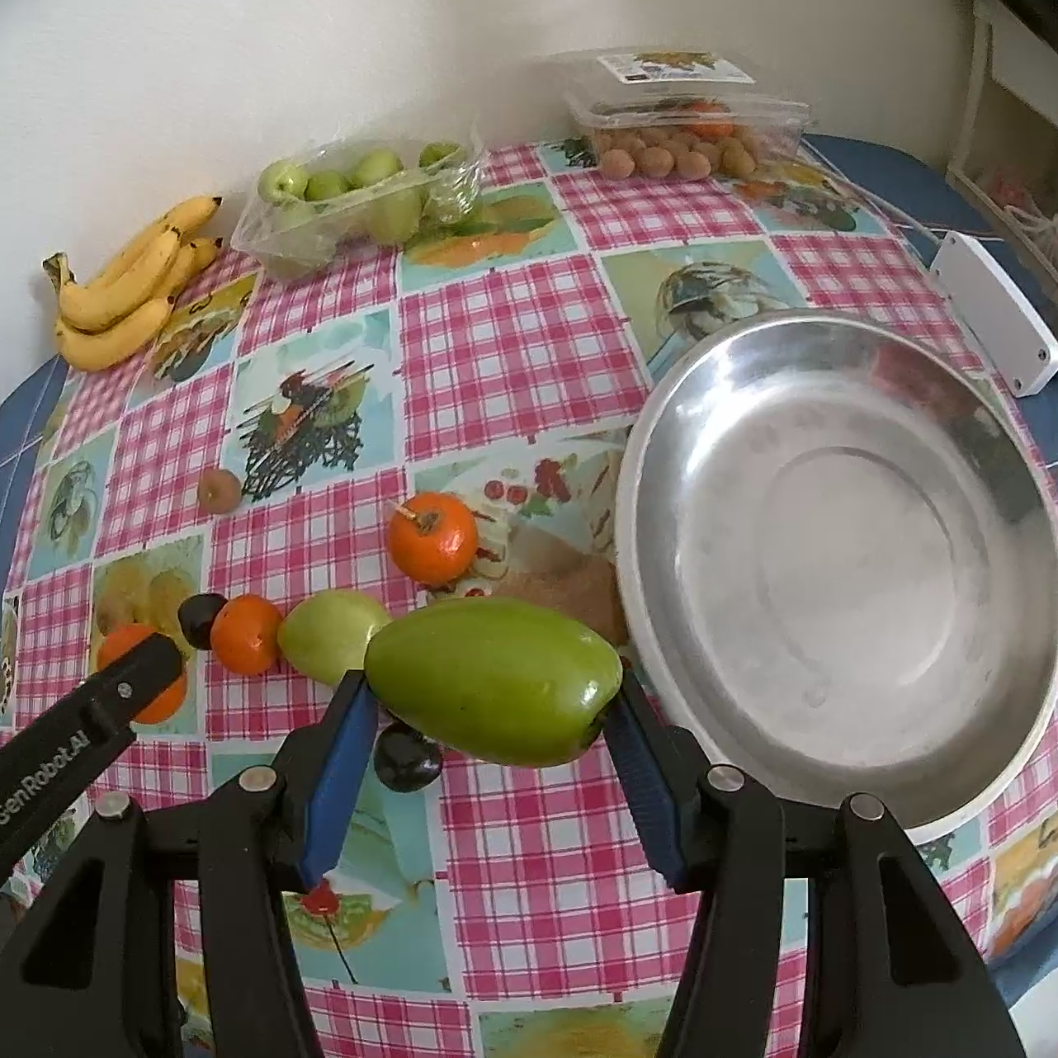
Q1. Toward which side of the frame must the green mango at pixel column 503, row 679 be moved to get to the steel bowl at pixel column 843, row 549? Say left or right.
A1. right

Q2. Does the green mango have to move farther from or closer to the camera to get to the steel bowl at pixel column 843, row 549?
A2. farther

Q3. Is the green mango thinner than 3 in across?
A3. yes

